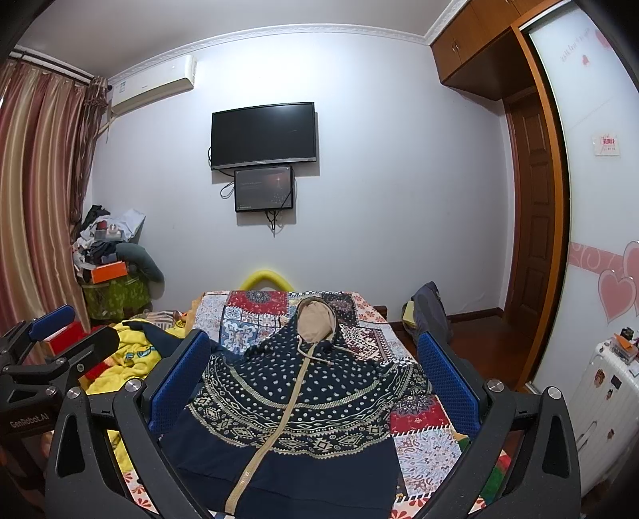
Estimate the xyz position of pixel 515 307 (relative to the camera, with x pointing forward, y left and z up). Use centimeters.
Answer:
(159.1, -178.1, -36.8)

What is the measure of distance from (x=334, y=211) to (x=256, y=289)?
76.0 cm

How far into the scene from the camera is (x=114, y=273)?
1200 mm

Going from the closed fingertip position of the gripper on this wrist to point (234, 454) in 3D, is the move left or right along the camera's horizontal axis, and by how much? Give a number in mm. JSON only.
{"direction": "left", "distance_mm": 125}

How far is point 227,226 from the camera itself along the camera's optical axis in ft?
5.253

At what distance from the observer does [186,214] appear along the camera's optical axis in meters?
1.565

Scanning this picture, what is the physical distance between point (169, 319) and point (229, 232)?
2.471 ft

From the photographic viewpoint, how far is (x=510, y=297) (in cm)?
166.9

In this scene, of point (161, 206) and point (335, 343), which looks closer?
point (335, 343)

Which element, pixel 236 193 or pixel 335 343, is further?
pixel 236 193

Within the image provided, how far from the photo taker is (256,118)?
1385 millimetres

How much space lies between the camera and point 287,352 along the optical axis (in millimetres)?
642

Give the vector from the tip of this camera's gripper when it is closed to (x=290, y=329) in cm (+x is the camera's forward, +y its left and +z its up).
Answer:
(65.4, 7.2, -17.2)

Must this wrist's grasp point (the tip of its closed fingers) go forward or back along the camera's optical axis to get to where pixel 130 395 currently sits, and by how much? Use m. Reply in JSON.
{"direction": "back", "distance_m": 0.069}

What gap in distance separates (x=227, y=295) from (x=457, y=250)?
168.5cm

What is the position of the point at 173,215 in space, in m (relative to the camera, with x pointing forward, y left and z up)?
(1.560, 1.015, 0.360)

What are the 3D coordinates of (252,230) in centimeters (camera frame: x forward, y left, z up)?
(161.8, 40.5, 23.1)

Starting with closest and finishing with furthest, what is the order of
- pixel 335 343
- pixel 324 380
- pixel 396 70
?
pixel 324 380, pixel 335 343, pixel 396 70

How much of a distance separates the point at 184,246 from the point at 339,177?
1.195 m

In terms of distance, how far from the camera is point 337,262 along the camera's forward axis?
1.686 m

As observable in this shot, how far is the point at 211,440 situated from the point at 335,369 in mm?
342

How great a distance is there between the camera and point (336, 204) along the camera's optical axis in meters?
1.598

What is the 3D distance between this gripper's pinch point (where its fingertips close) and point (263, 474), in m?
0.296

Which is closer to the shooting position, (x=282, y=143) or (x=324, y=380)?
(x=324, y=380)

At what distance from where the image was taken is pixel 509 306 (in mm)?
1673

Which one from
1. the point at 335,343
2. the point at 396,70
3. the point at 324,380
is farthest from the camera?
the point at 396,70

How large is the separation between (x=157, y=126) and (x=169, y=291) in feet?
4.296
